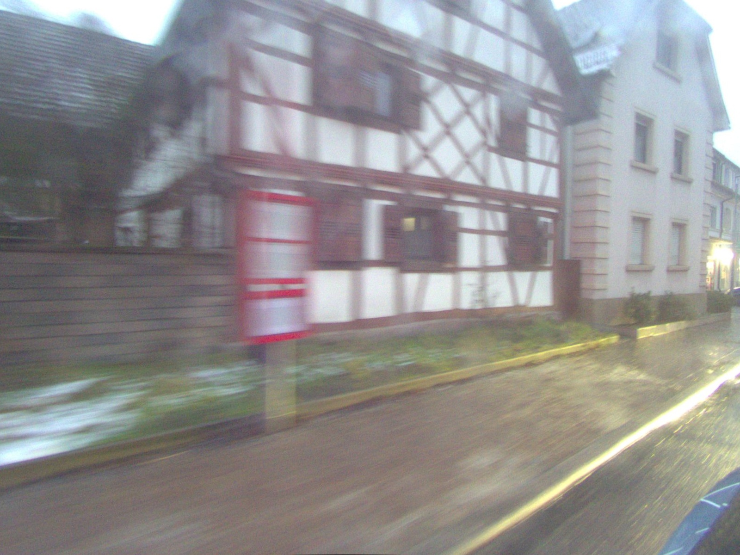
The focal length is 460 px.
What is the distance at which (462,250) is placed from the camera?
8.85 metres

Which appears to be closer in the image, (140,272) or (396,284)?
(140,272)

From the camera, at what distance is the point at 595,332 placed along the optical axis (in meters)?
9.85

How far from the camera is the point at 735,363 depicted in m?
8.34

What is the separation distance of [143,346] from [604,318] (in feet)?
34.4

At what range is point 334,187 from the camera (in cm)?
701

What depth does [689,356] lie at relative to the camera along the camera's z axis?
8609mm

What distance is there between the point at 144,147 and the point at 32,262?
174 cm

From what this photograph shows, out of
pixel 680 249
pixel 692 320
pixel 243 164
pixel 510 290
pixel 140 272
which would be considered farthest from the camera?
pixel 680 249

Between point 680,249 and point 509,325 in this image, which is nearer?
point 509,325

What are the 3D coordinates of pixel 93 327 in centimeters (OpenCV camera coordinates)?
(-323, 57, 522)

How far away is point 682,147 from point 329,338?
544 inches

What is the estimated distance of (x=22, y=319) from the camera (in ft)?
15.8

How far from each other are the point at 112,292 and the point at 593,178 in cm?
1082

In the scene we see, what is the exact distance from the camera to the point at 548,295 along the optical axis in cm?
1063

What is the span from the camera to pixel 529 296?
33.0 ft

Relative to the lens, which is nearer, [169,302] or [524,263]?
[169,302]

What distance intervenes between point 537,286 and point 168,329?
25.6 ft

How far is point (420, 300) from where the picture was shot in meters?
8.12

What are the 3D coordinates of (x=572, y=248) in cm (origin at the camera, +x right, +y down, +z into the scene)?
(512, -70, 1190)

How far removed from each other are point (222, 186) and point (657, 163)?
12289 mm

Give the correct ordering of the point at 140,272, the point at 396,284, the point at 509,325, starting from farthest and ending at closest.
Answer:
1. the point at 509,325
2. the point at 396,284
3. the point at 140,272

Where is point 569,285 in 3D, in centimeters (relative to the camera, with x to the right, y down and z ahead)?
(479, 19, 1135)
